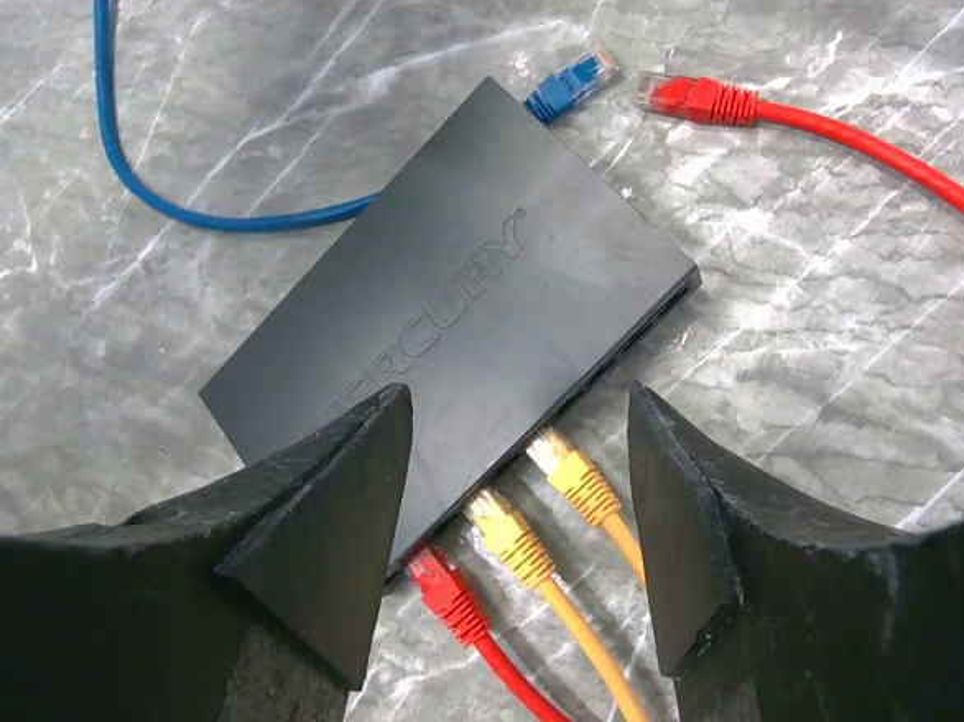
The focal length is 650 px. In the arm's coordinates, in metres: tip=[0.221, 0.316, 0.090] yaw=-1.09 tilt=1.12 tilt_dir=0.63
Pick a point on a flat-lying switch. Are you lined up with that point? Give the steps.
Flat-lying switch: pixel (446, 311)
Going straight down, the gripper lands at: (592, 426)
Offset right in the picture ~ -0.043 m
Offset up in the picture ~ 0.037 m
Picture right, in the arm's axes = (cos(yaw), sin(yaw)) = (cos(-1.09), sin(-1.09)) = (0.462, -0.887)
Picture up, in the arm's axes = (-sin(yaw), cos(yaw)) = (0.887, 0.462)
Move = offset right * picture right + offset up * picture up = -0.043 * (0.462, -0.887) + 0.037 * (0.887, 0.462) = (0.013, 0.055) m
New position = tip + move = (0.221, 0.316) + (0.013, 0.055) = (0.234, 0.371) m
Distance to move = sqrt(0.013**2 + 0.055**2) = 0.057 m
Lined up (within 0.02 m)? 0.057 >= 0.02, so no
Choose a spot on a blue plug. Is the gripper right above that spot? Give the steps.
Blue plug: pixel (571, 84)
Going straight down, the gripper lands at: (592, 426)
Offset right in the picture ~ -0.003 m
Offset up in the picture ~ 0.126 m
Picture right, in the arm's axes = (cos(yaw), sin(yaw)) = (cos(-1.09), sin(-1.09)) = (0.462, -0.887)
Picture up, in the arm's axes = (-sin(yaw), cos(yaw)) = (0.887, 0.462)
Move = offset right * picture right + offset up * picture up = -0.003 * (0.462, -0.887) + 0.126 * (0.887, 0.462) = (0.110, 0.061) m
New position = tip + move = (0.221, 0.316) + (0.110, 0.061) = (0.331, 0.377) m
Distance to move = sqrt(0.110**2 + 0.061**2) = 0.126 m
Lined up (within 0.02 m)? 0.126 >= 0.02, so no
